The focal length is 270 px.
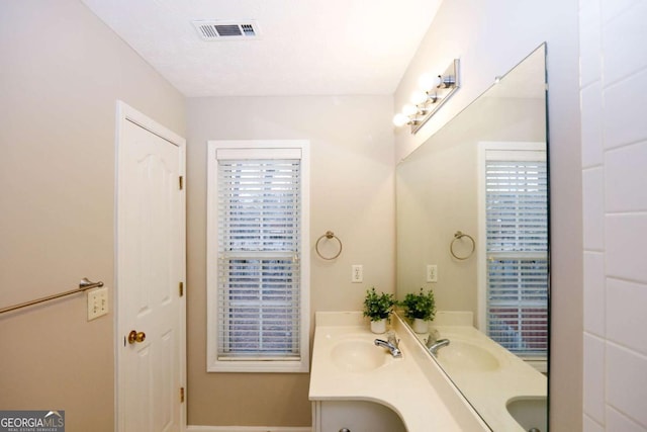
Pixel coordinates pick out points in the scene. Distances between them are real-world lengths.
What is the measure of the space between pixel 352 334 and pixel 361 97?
1.66 m

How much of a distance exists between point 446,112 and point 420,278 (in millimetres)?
820

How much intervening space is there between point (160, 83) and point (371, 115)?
1396 mm

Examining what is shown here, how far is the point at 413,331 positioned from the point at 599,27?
143 centimetres

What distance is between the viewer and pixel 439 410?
3.53 feet

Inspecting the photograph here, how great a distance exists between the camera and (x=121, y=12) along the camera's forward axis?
3.99 feet

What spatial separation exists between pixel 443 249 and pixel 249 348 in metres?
1.57

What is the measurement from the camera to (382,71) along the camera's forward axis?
1.68 m

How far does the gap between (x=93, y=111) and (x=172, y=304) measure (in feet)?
3.99

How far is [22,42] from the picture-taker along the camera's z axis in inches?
36.5

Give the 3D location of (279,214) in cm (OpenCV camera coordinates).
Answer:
(-32, -1, 199)

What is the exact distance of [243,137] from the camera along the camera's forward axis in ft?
6.53

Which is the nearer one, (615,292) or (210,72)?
(615,292)

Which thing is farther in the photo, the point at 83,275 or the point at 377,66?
the point at 377,66

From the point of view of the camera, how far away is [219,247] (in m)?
1.99

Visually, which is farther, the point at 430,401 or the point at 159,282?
the point at 159,282

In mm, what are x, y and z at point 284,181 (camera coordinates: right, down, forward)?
(-282, -249, 1983)

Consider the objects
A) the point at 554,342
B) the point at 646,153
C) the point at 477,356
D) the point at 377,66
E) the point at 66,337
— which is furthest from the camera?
the point at 377,66

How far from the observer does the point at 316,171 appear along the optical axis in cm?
198

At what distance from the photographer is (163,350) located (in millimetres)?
1739

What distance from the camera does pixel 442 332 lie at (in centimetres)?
119

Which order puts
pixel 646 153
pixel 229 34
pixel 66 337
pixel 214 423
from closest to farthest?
1. pixel 646 153
2. pixel 66 337
3. pixel 229 34
4. pixel 214 423

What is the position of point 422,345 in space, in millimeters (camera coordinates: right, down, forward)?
(501, 658, 1394)
